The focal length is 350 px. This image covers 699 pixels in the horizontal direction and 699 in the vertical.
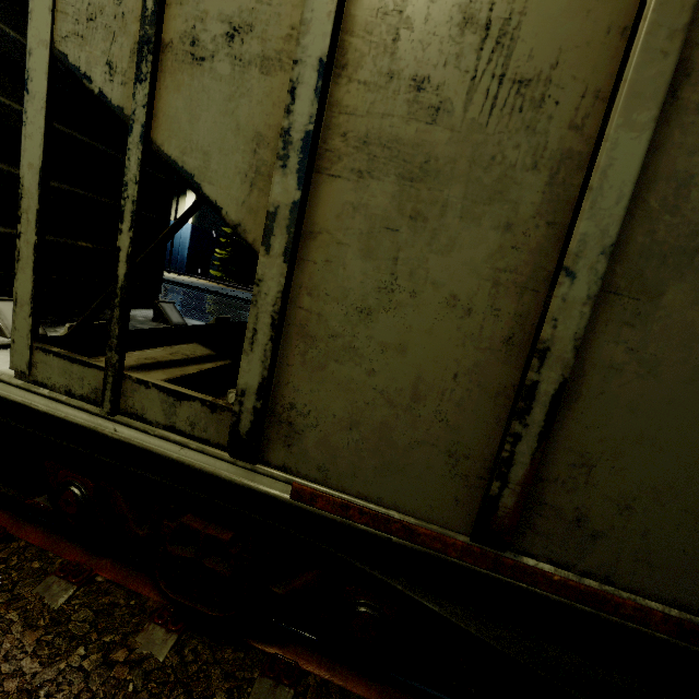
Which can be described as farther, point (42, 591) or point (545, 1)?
point (42, 591)

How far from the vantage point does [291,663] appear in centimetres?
215

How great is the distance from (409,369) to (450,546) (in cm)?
78

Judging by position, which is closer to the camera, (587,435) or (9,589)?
(587,435)

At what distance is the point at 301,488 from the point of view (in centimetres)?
163

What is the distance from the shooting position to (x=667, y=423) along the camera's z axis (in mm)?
1281

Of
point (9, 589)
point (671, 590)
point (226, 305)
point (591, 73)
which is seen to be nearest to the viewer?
point (591, 73)

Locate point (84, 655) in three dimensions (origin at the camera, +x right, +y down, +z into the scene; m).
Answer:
(-1.53, 1.77, 2.01)

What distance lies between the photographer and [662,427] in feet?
4.22

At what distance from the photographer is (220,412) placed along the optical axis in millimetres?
1717

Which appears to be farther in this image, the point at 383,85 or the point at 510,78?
the point at 383,85

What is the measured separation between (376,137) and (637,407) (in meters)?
1.44

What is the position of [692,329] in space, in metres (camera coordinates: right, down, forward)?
(1.21, -0.07, 1.23)

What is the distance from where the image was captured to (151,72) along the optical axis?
1.55m

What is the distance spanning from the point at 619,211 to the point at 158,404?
2.12 metres

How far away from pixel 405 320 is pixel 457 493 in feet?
2.52

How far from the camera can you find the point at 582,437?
1354 mm

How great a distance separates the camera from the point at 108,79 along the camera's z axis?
164 centimetres

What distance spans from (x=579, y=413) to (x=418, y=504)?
0.75 meters

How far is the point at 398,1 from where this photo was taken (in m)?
1.32

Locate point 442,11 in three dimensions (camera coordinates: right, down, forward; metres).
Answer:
(0.34, -1.25, 1.29)

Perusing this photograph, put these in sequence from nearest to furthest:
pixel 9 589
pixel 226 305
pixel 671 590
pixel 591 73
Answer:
pixel 591 73
pixel 671 590
pixel 9 589
pixel 226 305

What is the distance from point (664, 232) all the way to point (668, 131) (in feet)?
1.08
